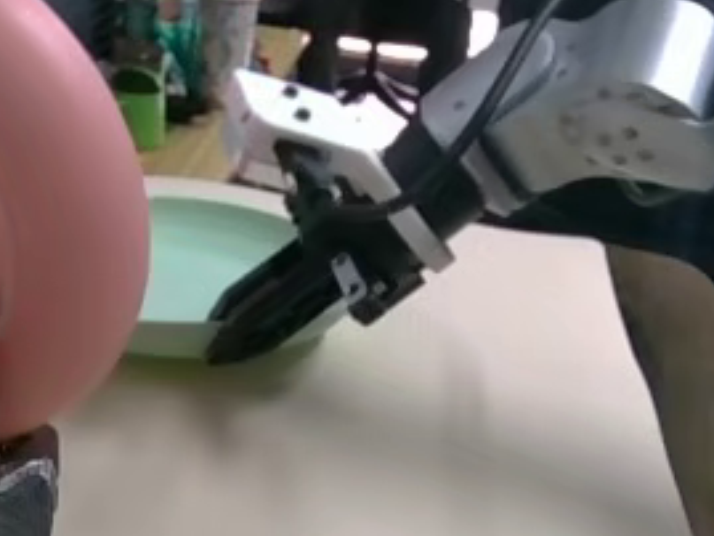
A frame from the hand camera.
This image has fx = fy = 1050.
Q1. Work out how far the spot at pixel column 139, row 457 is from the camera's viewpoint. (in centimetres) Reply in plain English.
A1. In camera coordinates, the spot at pixel column 139, row 457 has a depth of 41.8 cm.

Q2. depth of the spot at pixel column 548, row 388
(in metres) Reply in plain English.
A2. The camera sees the spot at pixel column 548, row 388 at a depth of 0.527 m.

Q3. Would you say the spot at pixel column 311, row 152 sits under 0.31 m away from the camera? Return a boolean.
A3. false

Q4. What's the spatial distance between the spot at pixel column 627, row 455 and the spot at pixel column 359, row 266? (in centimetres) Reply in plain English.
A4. The spot at pixel column 627, row 455 and the spot at pixel column 359, row 266 sit about 15.1 cm from each other.

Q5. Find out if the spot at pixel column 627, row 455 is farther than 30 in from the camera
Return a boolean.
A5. false

